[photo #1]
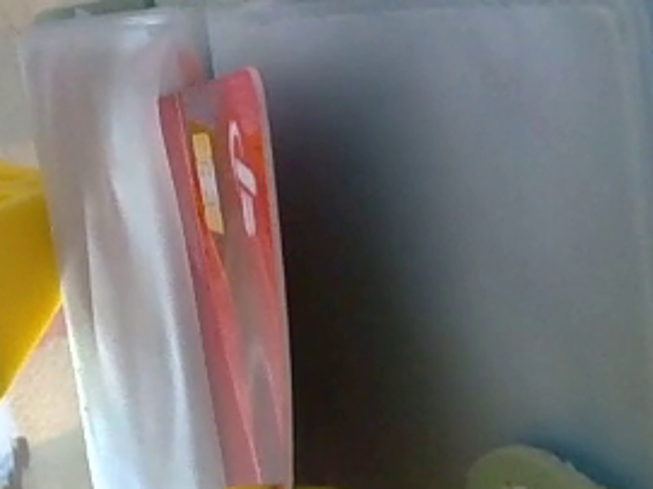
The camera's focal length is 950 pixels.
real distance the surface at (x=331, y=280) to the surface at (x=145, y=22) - 0.046 meters.
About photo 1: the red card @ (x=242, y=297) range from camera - 0.109 meters.
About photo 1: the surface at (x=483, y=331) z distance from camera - 0.088 meters.
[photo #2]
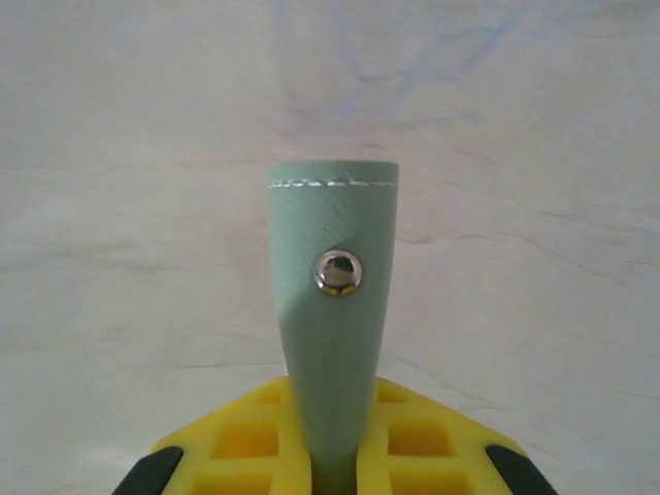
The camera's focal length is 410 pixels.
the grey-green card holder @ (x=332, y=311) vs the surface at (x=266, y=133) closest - The grey-green card holder @ (x=332, y=311).
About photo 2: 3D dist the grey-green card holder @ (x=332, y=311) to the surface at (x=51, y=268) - 0.194 meters.
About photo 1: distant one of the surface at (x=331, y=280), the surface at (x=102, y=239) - The surface at (x=102, y=239).
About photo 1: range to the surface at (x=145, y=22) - 0.126 meters.
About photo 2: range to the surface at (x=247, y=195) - 0.203 meters.
